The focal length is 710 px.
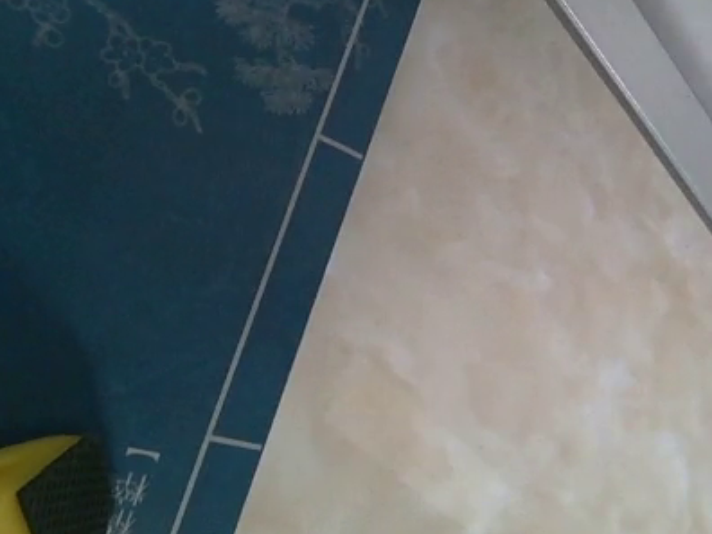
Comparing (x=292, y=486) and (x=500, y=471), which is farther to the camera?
(x=500, y=471)

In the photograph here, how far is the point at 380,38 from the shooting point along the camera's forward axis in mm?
114

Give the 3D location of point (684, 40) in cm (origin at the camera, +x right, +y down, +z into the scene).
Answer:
(7.8, -5.4, 15.9)

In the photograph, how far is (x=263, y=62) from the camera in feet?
0.346

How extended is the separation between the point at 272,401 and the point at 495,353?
52 mm

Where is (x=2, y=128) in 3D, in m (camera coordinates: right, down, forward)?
(-0.045, -0.018, 0.092)

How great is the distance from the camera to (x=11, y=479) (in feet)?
0.269

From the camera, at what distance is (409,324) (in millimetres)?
132

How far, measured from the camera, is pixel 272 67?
0.348 ft

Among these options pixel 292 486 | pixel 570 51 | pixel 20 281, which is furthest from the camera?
pixel 570 51

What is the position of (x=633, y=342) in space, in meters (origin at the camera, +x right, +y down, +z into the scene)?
(0.065, 0.018, 0.161)

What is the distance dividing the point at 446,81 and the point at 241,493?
0.080 meters

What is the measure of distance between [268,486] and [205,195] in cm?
5.1

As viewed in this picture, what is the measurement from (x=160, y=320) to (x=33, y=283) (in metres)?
0.017

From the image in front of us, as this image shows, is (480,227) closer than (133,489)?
No

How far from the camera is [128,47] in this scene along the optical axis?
9.7 centimetres

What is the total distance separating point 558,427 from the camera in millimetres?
152

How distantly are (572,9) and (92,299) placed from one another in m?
0.111

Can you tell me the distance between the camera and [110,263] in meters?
0.099

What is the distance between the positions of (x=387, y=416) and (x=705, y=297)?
9.3cm

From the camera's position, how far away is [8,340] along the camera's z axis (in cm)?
9.5

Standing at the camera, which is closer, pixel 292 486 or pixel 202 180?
pixel 202 180

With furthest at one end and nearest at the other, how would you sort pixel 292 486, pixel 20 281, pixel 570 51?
pixel 570 51
pixel 292 486
pixel 20 281
